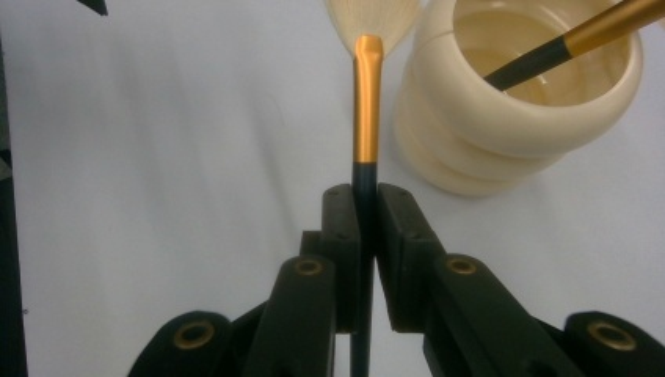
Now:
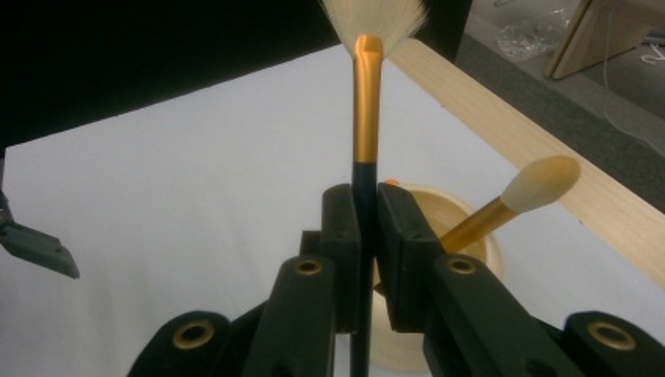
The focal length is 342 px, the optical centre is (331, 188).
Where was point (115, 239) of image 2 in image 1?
[134, 17]
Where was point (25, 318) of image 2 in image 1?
[46, 89]
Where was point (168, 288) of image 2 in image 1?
[201, 79]
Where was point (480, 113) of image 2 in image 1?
out of view
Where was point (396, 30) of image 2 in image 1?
moved
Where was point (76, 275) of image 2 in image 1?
[98, 12]
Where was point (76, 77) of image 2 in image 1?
out of view
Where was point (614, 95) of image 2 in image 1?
out of view
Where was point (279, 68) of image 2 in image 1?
out of view
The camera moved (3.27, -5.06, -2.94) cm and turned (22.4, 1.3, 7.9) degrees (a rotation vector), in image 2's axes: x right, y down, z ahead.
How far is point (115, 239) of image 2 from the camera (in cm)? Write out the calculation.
Same point in image 1: (134, 17)
Lens distortion: small
With the camera's turn undone = (134, 17) rotated by (-22.4, -1.3, -7.9) degrees = (131, 187)
Parallax in y = 187 − 239 = -52 px
Pixels from centre = 187 − 188 = -1 px
Depth = (focal length × move down − pixels from centre × move ahead) / parallax = (342 × (-5.06) − (-1) × (-2.94)) / (-52) = (-1730.52 − 2.94) / (-52) = -1733.46 / (-52) = 33.3 cm
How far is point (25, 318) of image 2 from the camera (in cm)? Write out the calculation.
Same point in image 1: (46, 89)
Lens distortion: small
With the camera's turn undone = (46, 89) rotated by (-22.4, -1.3, -7.9) degrees = (35, 265)
Parallax in y = 265 − 318 = -53 px
Pixels from centre = 265 − 188 = 77 px
Depth = (focal length × move down − pixels from centre × move ahead) / parallax = (342 × (-5.06) − 77 × (-2.94)) / (-53) = (-1730.52 − (-226.38)) / (-53) = -1504.14 / (-53) = 28.4 cm
